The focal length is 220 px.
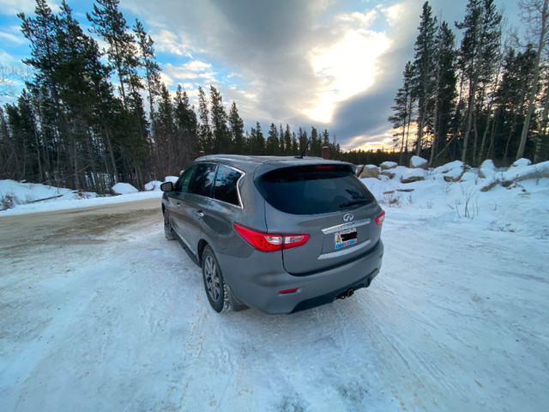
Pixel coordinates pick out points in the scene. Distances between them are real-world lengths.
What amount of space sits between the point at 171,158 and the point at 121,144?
5169mm

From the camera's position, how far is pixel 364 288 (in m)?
2.84

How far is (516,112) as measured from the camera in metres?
28.5

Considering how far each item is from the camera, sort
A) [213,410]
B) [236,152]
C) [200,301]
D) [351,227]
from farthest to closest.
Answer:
[236,152] → [200,301] → [351,227] → [213,410]

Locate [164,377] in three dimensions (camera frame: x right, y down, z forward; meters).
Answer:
(-0.87, 1.35, 1.70)

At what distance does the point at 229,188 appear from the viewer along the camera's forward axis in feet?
7.70

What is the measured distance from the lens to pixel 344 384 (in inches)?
64.3

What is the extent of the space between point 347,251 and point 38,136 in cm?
4330

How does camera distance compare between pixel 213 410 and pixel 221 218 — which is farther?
pixel 221 218

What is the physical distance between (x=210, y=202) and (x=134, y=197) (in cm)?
1261

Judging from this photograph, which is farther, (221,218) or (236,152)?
(236,152)

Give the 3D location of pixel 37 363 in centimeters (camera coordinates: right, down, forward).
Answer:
(-200, 133, 182)

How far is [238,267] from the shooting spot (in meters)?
1.98

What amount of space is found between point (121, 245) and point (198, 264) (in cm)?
263

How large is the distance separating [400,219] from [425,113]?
27.2 m

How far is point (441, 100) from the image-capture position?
25672mm

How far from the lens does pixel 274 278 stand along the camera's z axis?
178cm

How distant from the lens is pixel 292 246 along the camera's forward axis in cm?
179

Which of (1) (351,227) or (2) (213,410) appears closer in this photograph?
(2) (213,410)

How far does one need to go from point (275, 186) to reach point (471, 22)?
31.7m

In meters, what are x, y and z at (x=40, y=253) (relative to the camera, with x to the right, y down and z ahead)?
(-4.38, 0.89, 4.05)

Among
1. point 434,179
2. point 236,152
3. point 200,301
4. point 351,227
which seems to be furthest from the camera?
point 236,152

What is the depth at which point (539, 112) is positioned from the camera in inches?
1111
